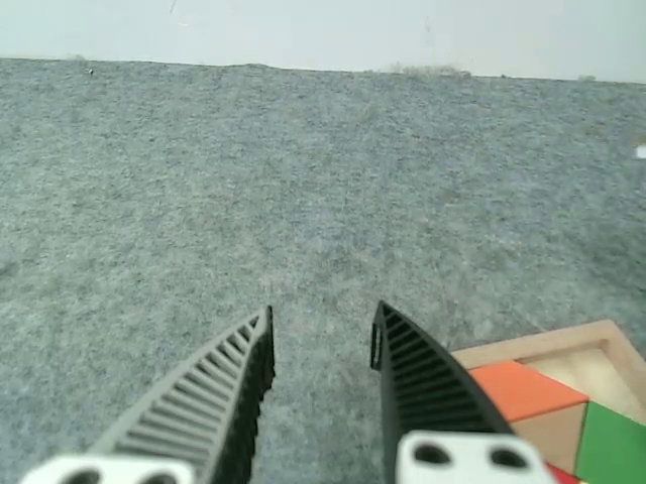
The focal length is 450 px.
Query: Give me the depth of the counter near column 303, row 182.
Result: About 27.2 centimetres from the camera.
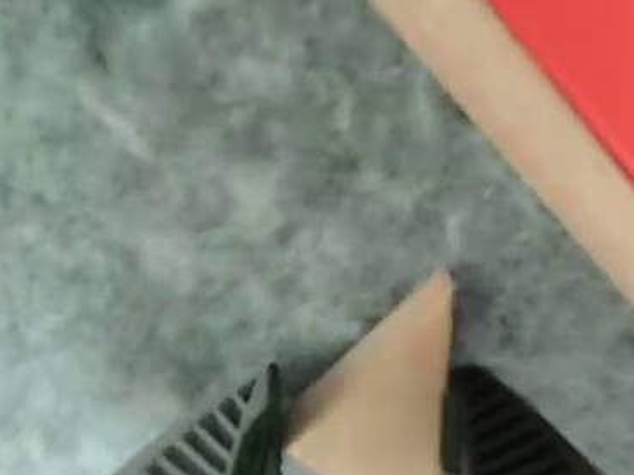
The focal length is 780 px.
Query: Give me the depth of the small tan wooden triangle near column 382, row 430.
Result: About 10.9 centimetres from the camera.
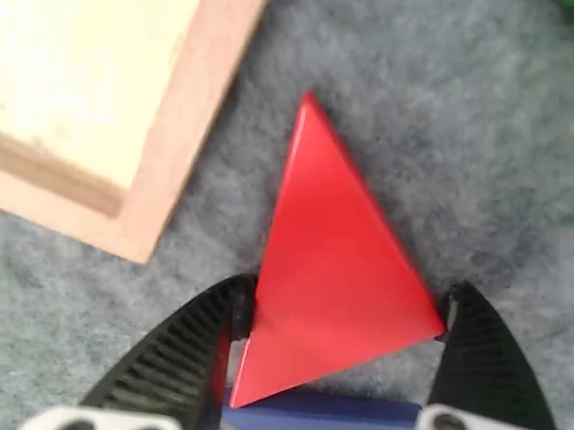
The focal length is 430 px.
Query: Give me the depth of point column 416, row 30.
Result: About 8.3 centimetres from the camera.
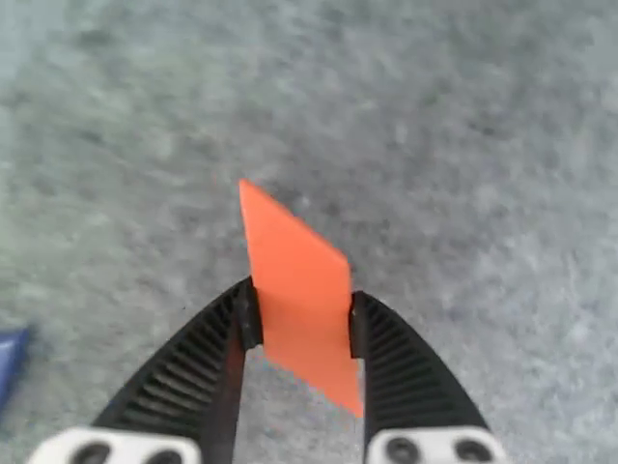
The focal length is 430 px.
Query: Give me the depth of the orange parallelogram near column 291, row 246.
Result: About 11.9 centimetres from the camera.
